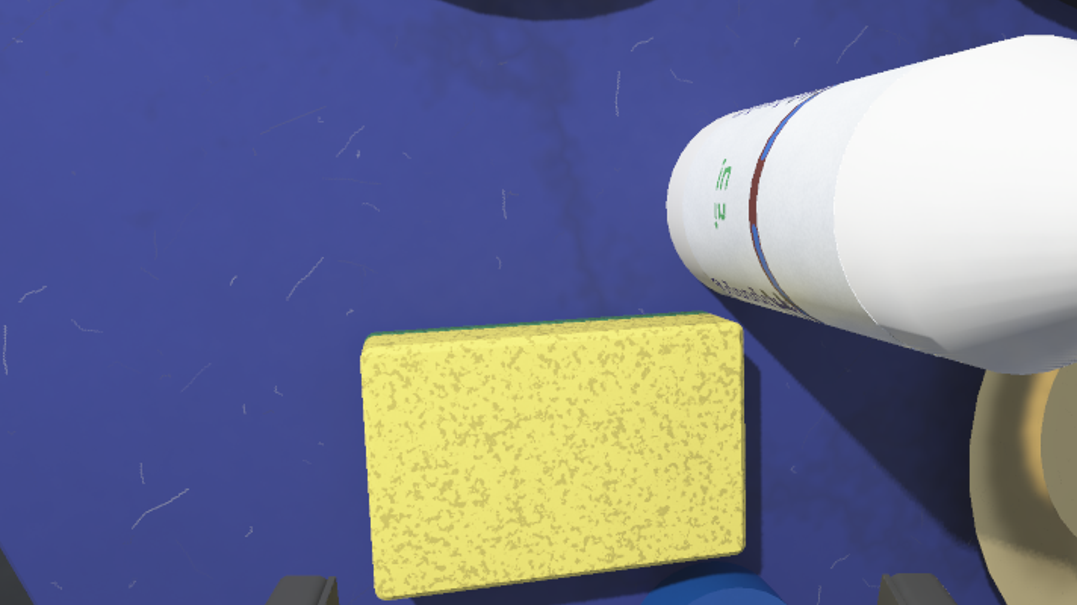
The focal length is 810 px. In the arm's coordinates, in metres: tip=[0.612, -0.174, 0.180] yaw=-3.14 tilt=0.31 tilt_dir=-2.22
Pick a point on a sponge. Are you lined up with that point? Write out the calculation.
Sponge: at (552, 449)
Spot straight below the gripper: (535, 459)
Offset right in the picture ≈ 0.004 m
Offset up in the picture ≈ 0.002 m
Picture right, in the arm's axes = (cos(yaw), sin(yaw)) = (cos(-3.14), sin(-3.14)) = (-1.000, -0.002)
Picture up, in the arm's axes = (-sin(yaw), cos(yaw)) = (0.002, -1.000)
Move = offset right · picture right + offset up · picture up = 0.004 · (-1.000, -0.002) + 0.002 · (0.002, -1.000) = (-0.004, -0.002) m
New position = tip + move = (0.612, -0.174) + (-0.004, -0.002) = (0.608, -0.176) m
Length of the move = √((-0.004)² + (-0.002)²) = 0.004 m
Lined up (within 0.02 m)? 0.004 < 0.02, so yes
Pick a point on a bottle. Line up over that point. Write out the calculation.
Bottle: at (962, 204)
Spot straight below the gripper: (535, 459)
Offset right in the picture ≈ 0.052 m
Offset up in the picture ≈ 0.070 m
Picture right, in the arm's axes = (cos(yaw), sin(yaw)) = (cos(-3.14), sin(-3.14)) = (-1.000, -0.002)
Picture up, in the arm's axes = (-sin(yaw), cos(yaw)) = (0.002, -1.000)
Move = offset right · picture right + offset up · picture up = 0.052 · (-1.000, -0.002) + 0.070 · (0.002, -1.000) = (-0.052, -0.070) m
New position = tip + move = (0.612, -0.174) + (-0.052, -0.070) = (0.560, -0.244) m
Length of the move = √((-0.052)² + (-0.070)²) = 0.087 m
Lined up already (within 0.02 m)? 0.087 ≥ 0.02, so no
